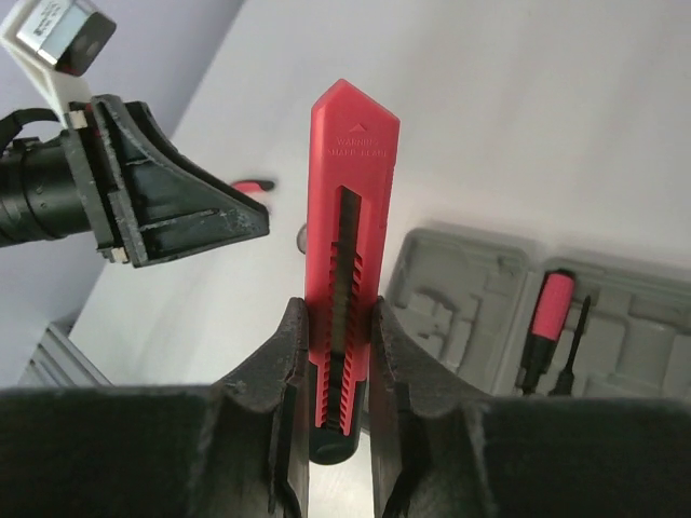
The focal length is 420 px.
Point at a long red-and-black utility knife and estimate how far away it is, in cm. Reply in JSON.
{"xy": [353, 135], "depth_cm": 10.7}
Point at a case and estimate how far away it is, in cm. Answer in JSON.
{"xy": [461, 294], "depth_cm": 40.1}
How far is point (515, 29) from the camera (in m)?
0.47
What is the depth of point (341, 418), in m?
0.17
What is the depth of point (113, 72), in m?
0.67
